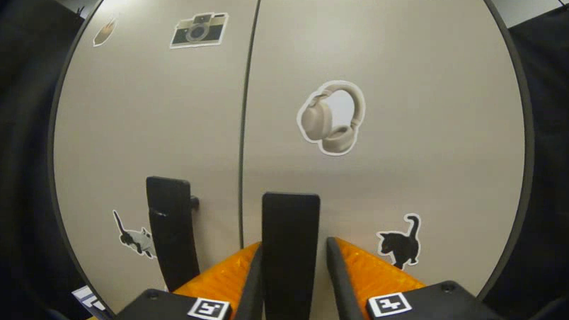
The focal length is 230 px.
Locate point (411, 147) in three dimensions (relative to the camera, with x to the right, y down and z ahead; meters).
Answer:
(0.087, -0.008, 0.138)

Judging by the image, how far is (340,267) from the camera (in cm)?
10.3

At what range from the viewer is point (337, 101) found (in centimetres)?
14.0

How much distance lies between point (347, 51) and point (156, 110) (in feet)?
0.491

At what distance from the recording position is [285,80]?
0.141 metres

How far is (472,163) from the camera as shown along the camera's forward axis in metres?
0.136

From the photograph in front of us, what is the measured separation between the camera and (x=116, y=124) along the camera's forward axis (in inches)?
5.91

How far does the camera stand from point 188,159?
15.1cm

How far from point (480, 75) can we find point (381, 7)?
0.111 m

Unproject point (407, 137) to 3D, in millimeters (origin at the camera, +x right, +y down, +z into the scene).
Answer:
(84, -16, 138)

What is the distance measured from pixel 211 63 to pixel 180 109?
0.145ft

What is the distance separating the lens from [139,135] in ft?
0.496

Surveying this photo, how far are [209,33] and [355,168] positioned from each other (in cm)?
15.7

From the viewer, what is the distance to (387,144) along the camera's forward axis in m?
0.139

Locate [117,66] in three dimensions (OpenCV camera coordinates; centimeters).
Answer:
(-15.2, -9.0, 14.5)

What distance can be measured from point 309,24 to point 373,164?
12.3cm

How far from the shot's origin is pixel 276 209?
0.115 metres

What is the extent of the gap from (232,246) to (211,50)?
164 millimetres
